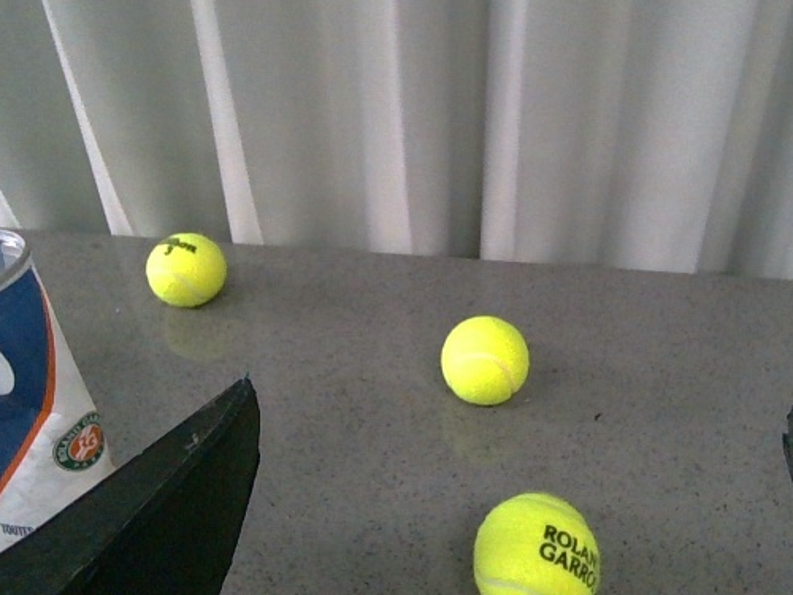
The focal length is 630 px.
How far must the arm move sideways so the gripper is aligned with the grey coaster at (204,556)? grey coaster not visible
How far sideways must you move the gripper to be aligned with the ball at (535,559)? right by 0.029 meters
